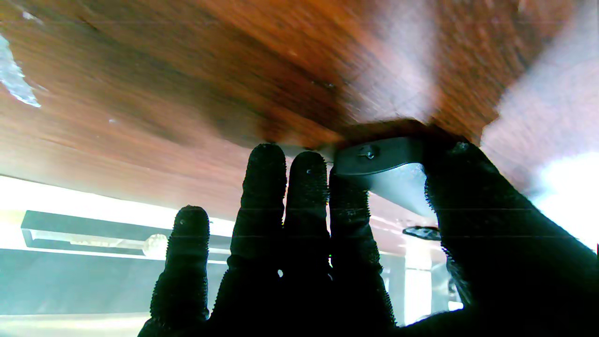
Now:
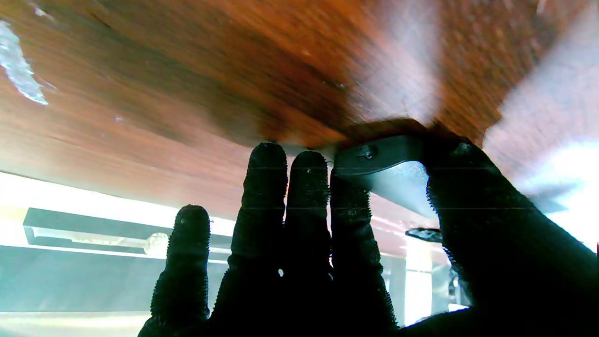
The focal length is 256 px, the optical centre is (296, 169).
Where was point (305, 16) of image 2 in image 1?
[290, 17]
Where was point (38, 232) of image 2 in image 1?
[36, 234]
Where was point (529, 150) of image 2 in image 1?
[519, 148]
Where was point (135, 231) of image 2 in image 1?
[133, 232]
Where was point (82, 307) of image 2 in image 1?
[81, 309]
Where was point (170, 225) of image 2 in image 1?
[169, 226]
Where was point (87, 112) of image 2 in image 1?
[80, 114]
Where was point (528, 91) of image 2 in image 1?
[514, 89]
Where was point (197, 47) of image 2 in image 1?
[185, 49]
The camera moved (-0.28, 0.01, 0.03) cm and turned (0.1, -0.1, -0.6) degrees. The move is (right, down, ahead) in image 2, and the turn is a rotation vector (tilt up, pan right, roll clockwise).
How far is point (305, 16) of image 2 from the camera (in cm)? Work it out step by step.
Match in image 1: (290, 17)
Lens distortion: small
Corrected for the turn = (290, 17) rotated by (-0.1, 0.1, 0.6) degrees = (292, 18)
Shift in x = 292 - 305 = -13 px
Pixels from centre = 292 - 296 = -4 px
Depth = (focal length * move right - pixels from centre * move ahead) / shift = (256 * (-0.28) - (-4) * 0.03) / (-13) = (-71.68 - (-0.12)) / (-13) = -71.56 / (-13) = 5.5 cm
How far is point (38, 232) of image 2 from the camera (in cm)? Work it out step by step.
Match in image 1: (36, 234)
Lens distortion: small
Corrected for the turn = (36, 234) rotated by (-0.1, 0.1, 0.6) degrees = (36, 232)
Shift in x = 36 - 38 = -2 px, too small to triangulate
Estimated depth ~ 34.9 cm
